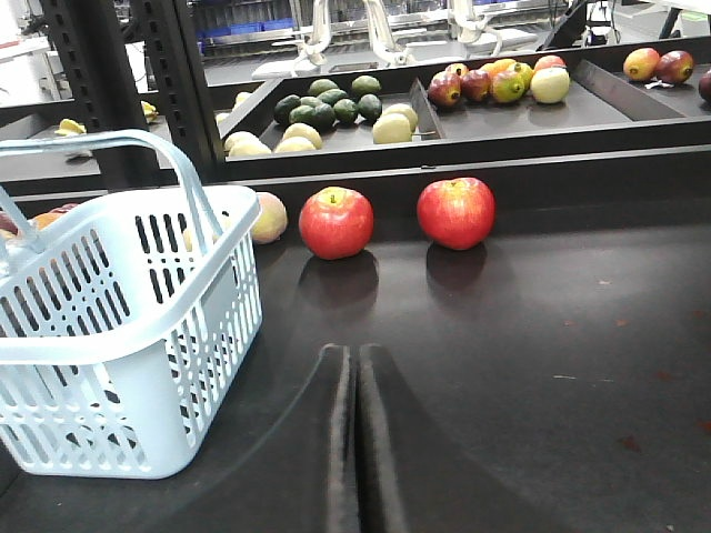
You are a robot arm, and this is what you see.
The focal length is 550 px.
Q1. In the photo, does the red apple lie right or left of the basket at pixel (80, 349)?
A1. right

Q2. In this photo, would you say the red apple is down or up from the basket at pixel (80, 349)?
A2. up

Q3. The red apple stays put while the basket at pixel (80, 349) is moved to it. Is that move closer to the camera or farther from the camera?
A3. farther

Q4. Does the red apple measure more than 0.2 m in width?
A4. no

